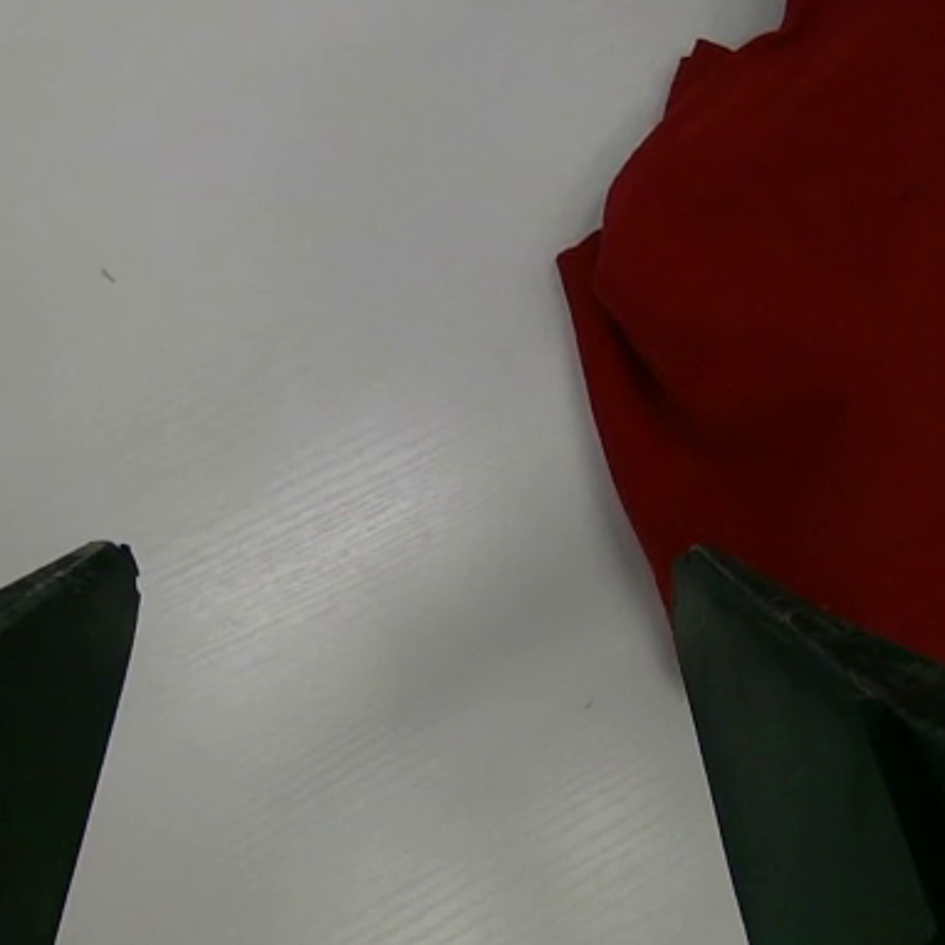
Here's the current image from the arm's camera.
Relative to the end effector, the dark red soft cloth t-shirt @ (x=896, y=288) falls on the right.
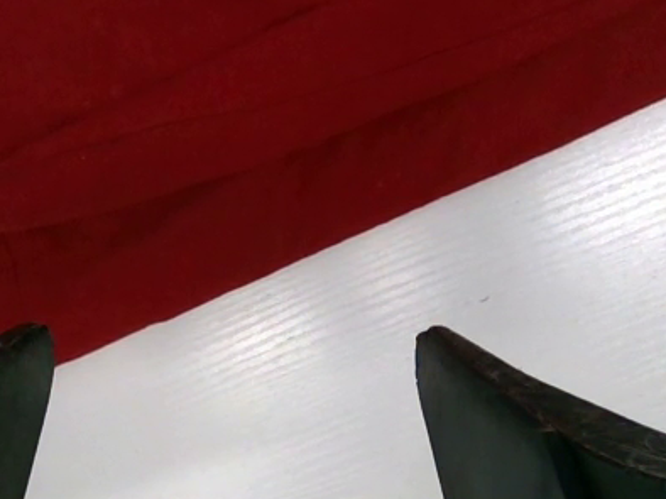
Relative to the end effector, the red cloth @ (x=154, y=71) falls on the left.
